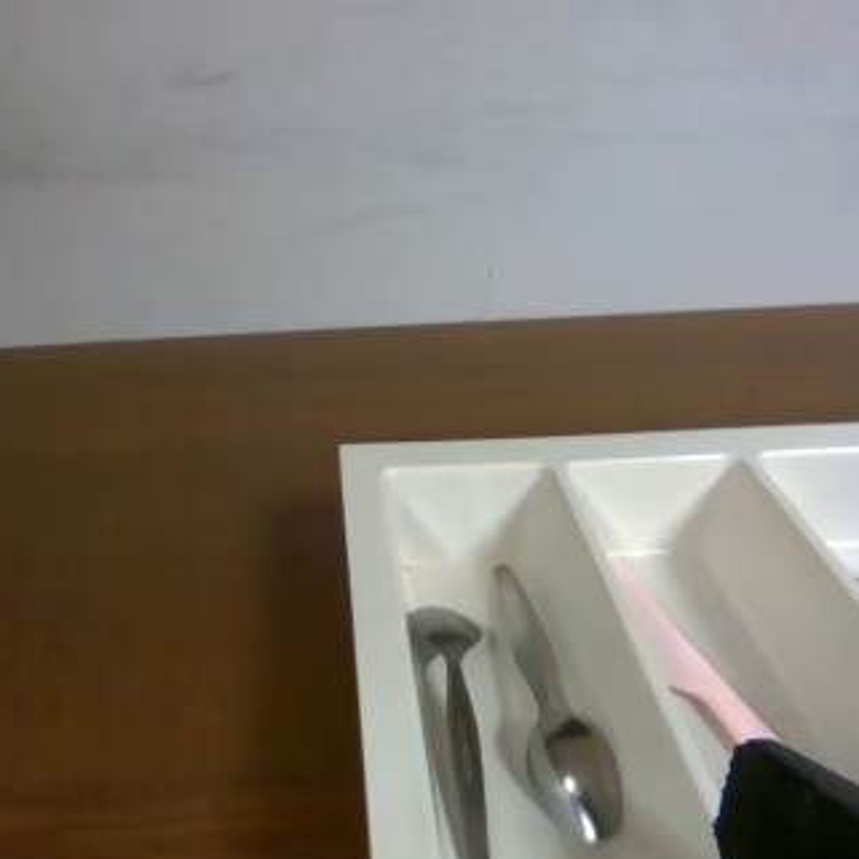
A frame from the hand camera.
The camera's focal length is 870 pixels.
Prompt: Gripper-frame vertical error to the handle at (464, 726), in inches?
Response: Go 5.6in down.

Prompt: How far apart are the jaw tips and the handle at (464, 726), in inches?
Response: 8.9in away.

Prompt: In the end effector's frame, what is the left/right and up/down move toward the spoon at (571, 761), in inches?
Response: It's 3.3in right and 5.3in down.

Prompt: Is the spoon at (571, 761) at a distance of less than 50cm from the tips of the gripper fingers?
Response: Yes

